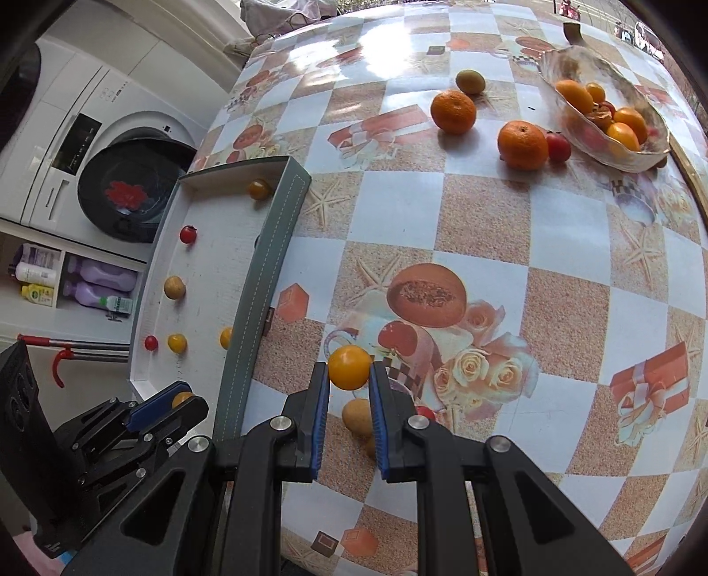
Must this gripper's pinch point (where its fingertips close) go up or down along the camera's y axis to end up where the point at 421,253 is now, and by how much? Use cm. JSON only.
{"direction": "up", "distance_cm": 7.0}

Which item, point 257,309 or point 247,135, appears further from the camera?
point 247,135

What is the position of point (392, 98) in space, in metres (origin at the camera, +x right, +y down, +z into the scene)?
(0.044, -0.199, 0.208)

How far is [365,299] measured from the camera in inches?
7.46

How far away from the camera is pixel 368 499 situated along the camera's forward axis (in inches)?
6.38

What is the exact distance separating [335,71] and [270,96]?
0.342 feet

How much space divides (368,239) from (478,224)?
0.261 feet

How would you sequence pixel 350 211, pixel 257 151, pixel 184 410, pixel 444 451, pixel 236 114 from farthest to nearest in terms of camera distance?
1. pixel 236 114
2. pixel 257 151
3. pixel 350 211
4. pixel 184 410
5. pixel 444 451

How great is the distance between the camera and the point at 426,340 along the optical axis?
16.7 cm

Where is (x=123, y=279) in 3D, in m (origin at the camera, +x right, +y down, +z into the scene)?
(-0.861, -0.088, 0.785)

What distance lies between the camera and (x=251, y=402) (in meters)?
0.219

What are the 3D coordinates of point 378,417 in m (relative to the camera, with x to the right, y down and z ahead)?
(0.010, 0.038, 0.084)

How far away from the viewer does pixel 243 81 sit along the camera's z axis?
1.159 ft

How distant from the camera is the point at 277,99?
0.937ft

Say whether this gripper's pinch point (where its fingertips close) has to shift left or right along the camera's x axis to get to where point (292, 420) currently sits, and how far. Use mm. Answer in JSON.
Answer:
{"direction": "left", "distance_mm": 18}

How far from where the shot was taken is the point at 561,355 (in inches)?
5.03

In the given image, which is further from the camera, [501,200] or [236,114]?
[236,114]

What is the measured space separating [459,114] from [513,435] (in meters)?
0.224

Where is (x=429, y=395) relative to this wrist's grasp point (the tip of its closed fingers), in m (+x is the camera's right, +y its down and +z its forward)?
(0.051, 0.023, 0.031)

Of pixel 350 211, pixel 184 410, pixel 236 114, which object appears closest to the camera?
pixel 184 410

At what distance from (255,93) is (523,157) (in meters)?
0.397

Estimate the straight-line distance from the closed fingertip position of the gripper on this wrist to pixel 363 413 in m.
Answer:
0.043

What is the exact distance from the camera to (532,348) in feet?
0.451

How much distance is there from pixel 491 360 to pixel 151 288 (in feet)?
1.253

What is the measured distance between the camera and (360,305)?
0.190 metres

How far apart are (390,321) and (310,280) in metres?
0.072

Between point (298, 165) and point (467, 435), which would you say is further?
point (298, 165)
